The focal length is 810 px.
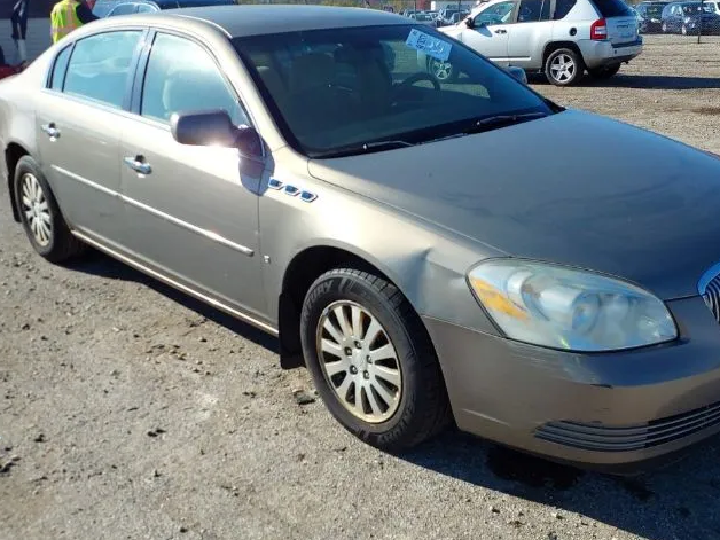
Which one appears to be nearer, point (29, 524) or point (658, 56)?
point (29, 524)

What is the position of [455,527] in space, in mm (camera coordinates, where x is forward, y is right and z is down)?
(2720, 324, 871)

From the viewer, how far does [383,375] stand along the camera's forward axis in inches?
118

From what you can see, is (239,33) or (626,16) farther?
(626,16)

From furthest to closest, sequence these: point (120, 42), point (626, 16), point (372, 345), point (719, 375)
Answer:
point (626, 16) → point (120, 42) → point (372, 345) → point (719, 375)

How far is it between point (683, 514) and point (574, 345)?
2.58 ft

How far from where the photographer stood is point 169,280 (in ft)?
13.6

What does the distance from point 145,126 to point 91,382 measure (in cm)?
125

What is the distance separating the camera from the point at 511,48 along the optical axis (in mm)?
14840

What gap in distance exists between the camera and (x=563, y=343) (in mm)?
2477

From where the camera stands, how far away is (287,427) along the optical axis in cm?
338

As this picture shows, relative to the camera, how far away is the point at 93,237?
4.74 m

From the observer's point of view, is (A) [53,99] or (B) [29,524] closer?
(B) [29,524]

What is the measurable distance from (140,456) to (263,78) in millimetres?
1670

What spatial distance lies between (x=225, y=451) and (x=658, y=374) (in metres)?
1.69

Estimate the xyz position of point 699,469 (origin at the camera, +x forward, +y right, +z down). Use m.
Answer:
(2.94, 1.26, 0.74)

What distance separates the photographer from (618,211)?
9.31 feet

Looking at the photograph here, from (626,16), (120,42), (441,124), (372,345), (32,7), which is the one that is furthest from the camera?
(32,7)

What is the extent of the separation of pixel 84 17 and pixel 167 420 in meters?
9.92

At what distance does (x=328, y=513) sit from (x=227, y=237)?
1310 millimetres

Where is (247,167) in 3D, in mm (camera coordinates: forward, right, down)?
(3390, -469, -425)

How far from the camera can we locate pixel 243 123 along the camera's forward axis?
3502 mm

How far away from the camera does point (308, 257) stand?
10.5 ft
